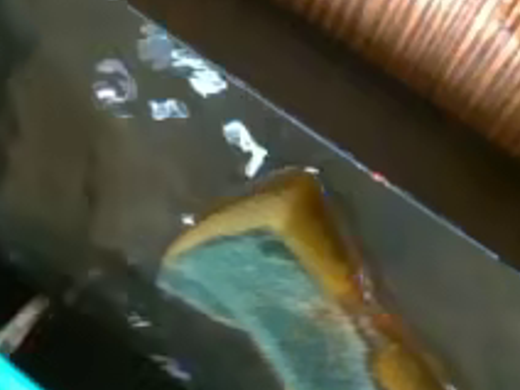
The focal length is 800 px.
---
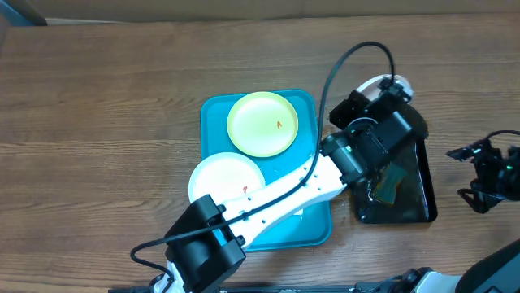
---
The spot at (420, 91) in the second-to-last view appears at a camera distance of 195 millimeters.
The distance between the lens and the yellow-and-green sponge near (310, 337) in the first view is 228 millimeters.
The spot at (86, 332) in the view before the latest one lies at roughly 322 millimeters from the camera.
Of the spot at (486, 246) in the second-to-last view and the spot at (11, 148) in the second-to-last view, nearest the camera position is the spot at (486, 246) in the second-to-last view.
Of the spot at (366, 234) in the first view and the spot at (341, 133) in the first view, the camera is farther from the spot at (366, 234) in the first view.
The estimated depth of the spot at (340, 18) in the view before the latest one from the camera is 197 millimeters.
